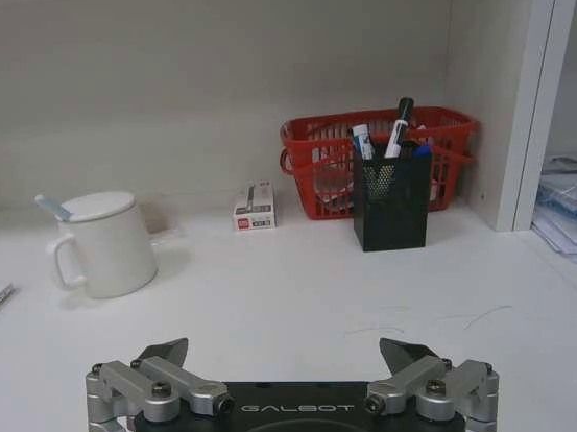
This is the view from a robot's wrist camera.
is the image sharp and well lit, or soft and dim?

It's a bit soft and low-res with dull, even lighting, but the main objects are still clear.

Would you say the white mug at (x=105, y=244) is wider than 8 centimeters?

yes

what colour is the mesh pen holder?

Black

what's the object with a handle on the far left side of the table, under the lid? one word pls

Mug

